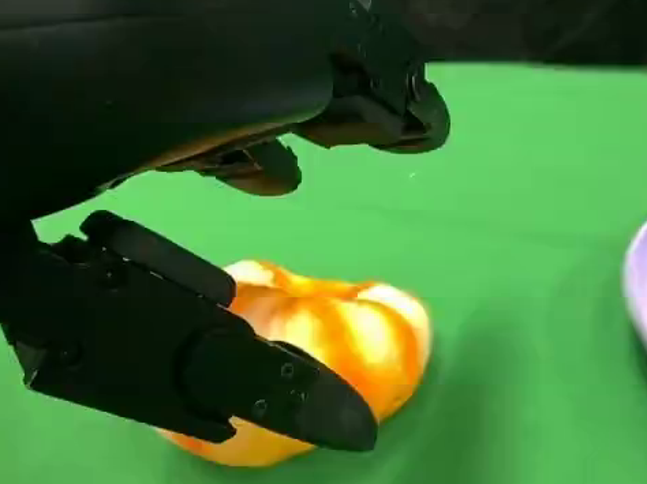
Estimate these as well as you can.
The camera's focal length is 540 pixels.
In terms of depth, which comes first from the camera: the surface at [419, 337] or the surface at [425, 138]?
The surface at [425, 138] is closer.

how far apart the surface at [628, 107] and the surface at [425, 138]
Close to 30.9 centimeters.

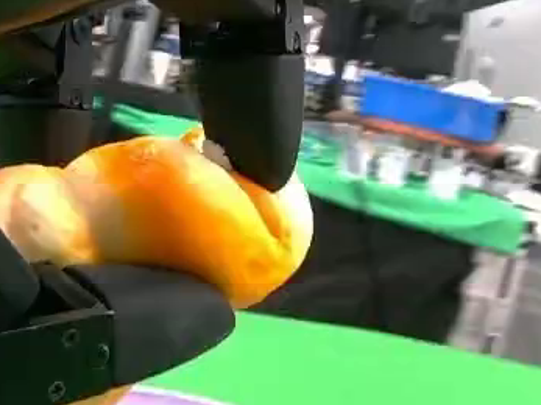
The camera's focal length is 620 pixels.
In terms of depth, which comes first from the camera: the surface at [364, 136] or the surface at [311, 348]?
The surface at [311, 348] is closer.

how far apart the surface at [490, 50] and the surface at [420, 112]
Close to 59.5 centimeters.

